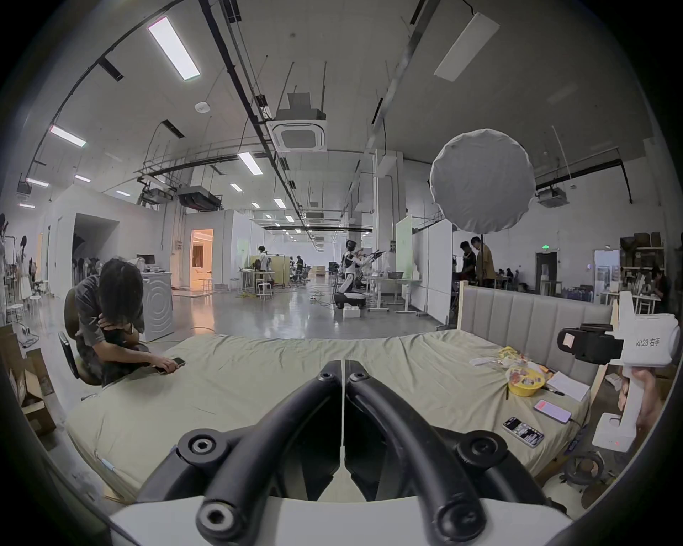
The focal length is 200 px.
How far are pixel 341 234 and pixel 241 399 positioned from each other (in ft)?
23.652

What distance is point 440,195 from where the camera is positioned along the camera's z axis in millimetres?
1336

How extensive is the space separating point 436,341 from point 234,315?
360.3 centimetres

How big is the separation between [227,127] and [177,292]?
17.454ft

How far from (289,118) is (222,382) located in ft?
11.570

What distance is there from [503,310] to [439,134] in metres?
5.798

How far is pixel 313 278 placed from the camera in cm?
721.9

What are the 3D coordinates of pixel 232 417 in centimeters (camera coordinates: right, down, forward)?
(-34.1, 44.9, 47.0)

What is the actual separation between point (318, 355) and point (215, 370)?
21.03 inches

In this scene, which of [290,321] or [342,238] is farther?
[342,238]

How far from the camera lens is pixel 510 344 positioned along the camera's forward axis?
868mm

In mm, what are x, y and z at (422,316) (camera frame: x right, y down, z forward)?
(1616, 852, 3784)

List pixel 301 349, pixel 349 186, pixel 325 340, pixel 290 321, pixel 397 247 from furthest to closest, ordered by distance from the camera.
1. pixel 349 186
2. pixel 397 247
3. pixel 290 321
4. pixel 325 340
5. pixel 301 349

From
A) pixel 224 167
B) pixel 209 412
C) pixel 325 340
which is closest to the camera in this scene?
pixel 209 412

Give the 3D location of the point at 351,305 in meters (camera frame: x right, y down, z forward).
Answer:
(0.213, 0.684, 4.332)

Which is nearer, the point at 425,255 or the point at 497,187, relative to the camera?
the point at 497,187

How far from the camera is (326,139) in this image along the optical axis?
310.5cm

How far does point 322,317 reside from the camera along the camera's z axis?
3.758 meters

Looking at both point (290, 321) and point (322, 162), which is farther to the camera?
point (322, 162)

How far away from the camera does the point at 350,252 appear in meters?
4.672

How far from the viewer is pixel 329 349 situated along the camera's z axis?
1098mm

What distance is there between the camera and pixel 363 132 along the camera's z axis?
5.067 metres

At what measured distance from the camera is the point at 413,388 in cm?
69.3
